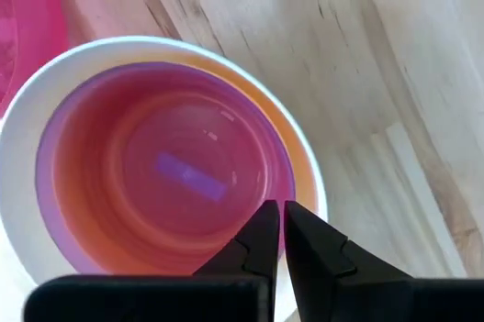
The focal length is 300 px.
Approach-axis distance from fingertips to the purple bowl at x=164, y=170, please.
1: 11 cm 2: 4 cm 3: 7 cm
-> 3
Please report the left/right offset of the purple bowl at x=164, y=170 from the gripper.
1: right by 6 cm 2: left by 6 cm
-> 2
